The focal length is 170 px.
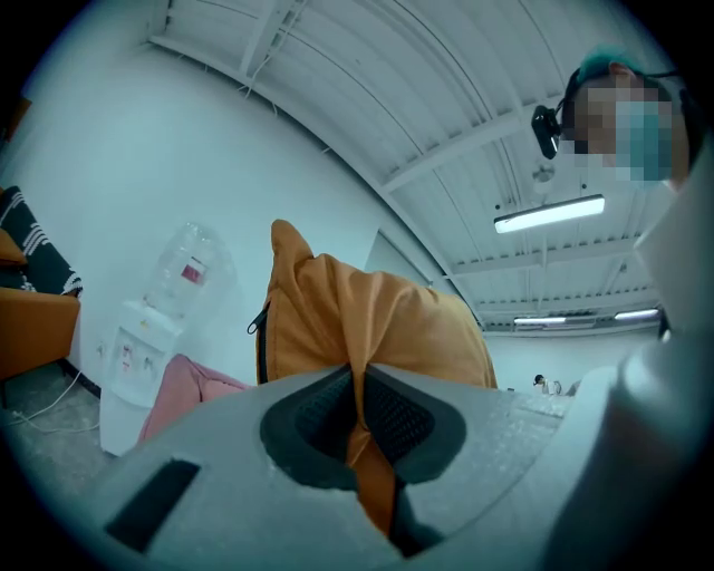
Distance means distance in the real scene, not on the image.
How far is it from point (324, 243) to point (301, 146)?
1.04m

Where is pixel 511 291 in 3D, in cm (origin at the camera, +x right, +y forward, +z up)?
(309.2, 268.0, -19.4)

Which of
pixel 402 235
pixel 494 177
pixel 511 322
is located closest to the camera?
pixel 494 177

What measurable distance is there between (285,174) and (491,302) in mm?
4540

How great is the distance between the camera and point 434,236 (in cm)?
236.7

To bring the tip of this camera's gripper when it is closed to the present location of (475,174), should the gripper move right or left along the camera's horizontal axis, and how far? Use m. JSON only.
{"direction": "right", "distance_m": 1.214}

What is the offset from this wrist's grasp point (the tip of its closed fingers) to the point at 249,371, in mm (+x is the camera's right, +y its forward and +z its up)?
(-731, 828, -551)

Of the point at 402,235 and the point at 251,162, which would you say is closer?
the point at 251,162

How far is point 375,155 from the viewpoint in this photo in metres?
1.57

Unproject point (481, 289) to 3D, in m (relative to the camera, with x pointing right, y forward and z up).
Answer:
(2.575, 3.035, -0.154)

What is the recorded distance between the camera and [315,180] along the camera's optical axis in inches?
55.84

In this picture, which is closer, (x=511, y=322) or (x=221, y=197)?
(x=221, y=197)

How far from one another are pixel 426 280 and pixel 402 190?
1.59 metres

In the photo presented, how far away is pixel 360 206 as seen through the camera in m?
1.75

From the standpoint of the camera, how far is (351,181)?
171.5cm

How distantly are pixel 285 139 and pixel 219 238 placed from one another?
1.23 m

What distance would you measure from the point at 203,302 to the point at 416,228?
7.491 ft

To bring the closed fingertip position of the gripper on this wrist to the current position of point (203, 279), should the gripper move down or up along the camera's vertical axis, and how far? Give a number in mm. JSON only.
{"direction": "up", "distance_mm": 67}

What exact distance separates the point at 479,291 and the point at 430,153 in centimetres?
302.4

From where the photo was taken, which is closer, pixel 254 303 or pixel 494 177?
pixel 254 303

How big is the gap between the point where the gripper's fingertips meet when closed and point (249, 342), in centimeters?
118.2

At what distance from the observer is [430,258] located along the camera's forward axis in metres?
2.58

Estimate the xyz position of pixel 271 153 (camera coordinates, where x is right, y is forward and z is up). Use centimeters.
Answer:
(-74.4, 116.1, 112.2)

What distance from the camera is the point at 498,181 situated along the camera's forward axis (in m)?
1.28

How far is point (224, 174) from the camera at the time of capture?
0.93 m

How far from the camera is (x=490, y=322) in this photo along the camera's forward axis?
397.1 cm

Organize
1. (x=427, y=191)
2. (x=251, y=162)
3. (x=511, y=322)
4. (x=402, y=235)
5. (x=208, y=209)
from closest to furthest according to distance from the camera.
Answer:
(x=208, y=209), (x=251, y=162), (x=427, y=191), (x=402, y=235), (x=511, y=322)
